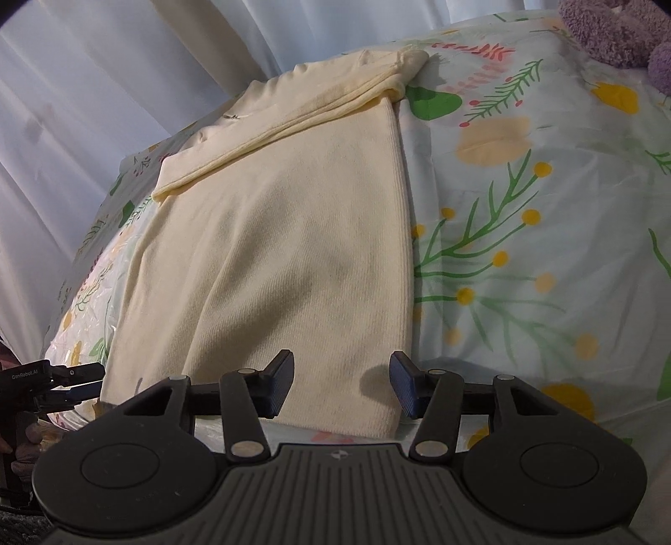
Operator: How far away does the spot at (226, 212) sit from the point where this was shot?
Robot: Close to 314 mm.
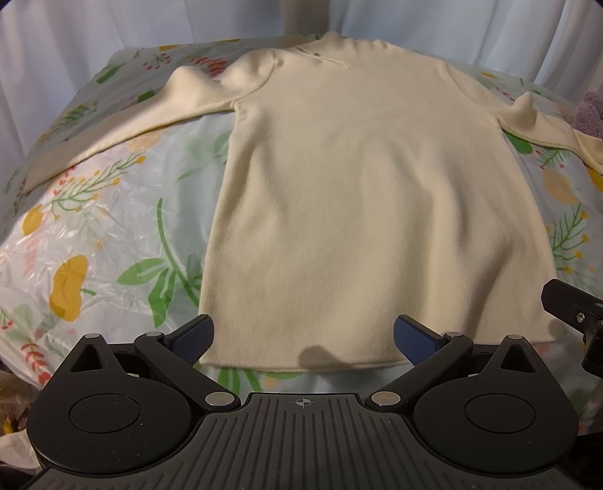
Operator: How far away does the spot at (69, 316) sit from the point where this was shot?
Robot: Close to 209 mm.
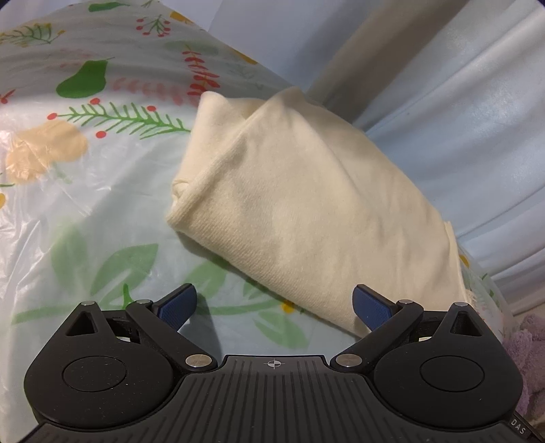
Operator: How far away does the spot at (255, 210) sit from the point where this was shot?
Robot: Close to 178 mm.
